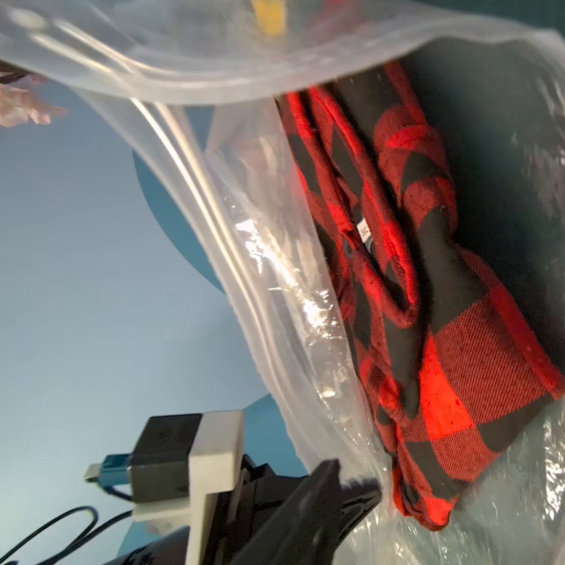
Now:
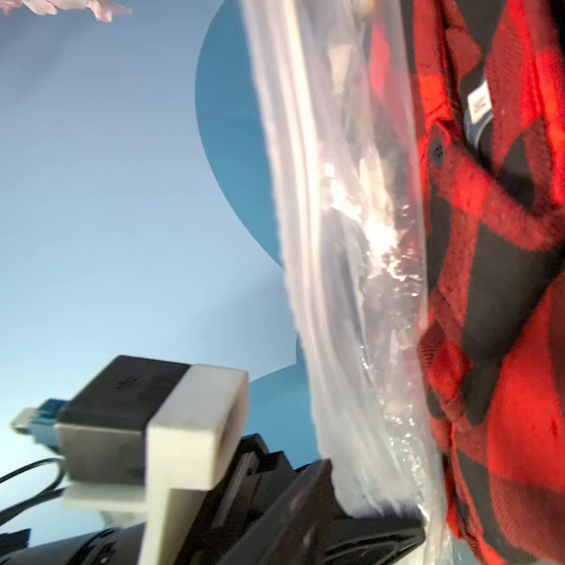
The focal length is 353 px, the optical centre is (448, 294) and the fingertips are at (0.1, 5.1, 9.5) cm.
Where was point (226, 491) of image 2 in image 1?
[232, 497]
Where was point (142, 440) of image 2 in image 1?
[186, 466]
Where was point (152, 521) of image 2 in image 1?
[194, 519]
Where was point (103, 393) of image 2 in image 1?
[152, 443]
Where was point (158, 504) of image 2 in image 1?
[198, 506]
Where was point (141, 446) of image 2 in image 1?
[185, 470]
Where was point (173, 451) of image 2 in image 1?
[206, 469]
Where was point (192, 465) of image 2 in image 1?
[220, 476]
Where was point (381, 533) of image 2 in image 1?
[351, 498]
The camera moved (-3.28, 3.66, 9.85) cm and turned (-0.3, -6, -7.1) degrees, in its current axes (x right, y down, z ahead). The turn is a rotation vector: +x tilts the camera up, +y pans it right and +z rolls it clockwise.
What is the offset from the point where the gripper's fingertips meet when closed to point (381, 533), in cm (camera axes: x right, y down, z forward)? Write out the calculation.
Match in image 1: (351, 498)
Lens distortion: small, but non-square pixels can throw off triangulation
Estimated depth ≈ 16.7 cm
Right of the camera ≈ -3.2 cm
Down from the camera ≈ 10.6 cm
From the fingertips = (right, down, depth) - fingertips = (-3.2, 10.6, 16.7) - (0.1, 5.1, 9.5) = (-3.3, 5.5, 7.2) cm
Between the fingers? no
